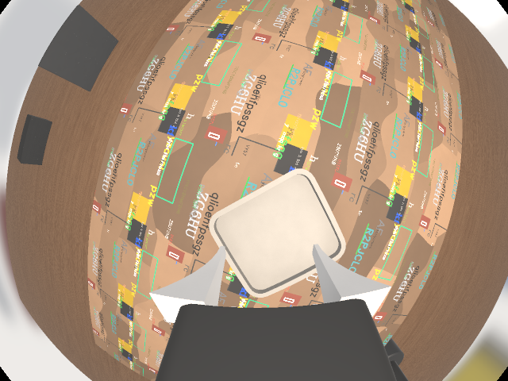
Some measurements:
- Give me the in-plane correction for aiming the gripper at the spot at x=289, y=34.
A. 1.6 inches right / 9.3 inches down
B. 1.6 inches right / 9.3 inches up
C. 1.6 inches left / 9.3 inches down
D. 1.6 inches left / 9.3 inches up
- B
- How far in front of the tool tip does the tray at x=277, y=233 sit along the approach axis, ignoring sideways offset?
A. 0.7 inches
B. 1.3 inches
C. 2.2 inches
D. 3.8 inches
- D
- Along the approach axis only, how far from the fingertips to the spot at x=166, y=248?
A. 7.4 inches
B. 3.6 inches
C. 31.3 inches
D. 15.2 inches
- B
- If we only count the gripper's forward direction, how far is the spot at x=289, y=34 from the fingertips?
A. 3.0 inches
B. 8.1 inches
C. 1.8 inches
D. 4.9 inches
- B
- Report fingertip-to-spot at x=294, y=236 range.
A. 1.4 inches
B. 2.5 inches
C. 4.5 inches
- C
